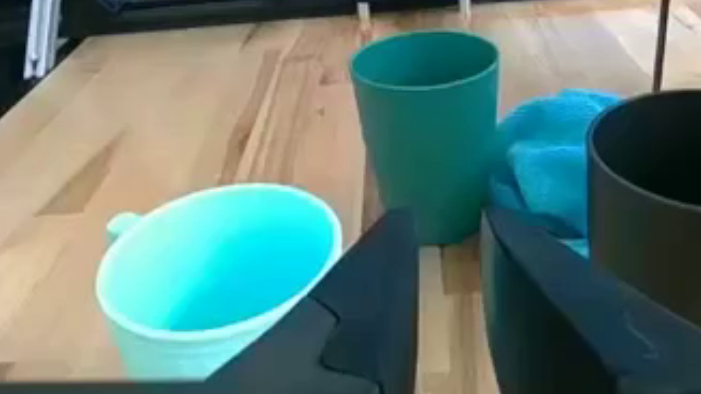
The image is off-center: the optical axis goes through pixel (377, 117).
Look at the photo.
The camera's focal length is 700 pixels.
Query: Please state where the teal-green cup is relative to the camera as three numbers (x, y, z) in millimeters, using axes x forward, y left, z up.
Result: (357, -25, -34)
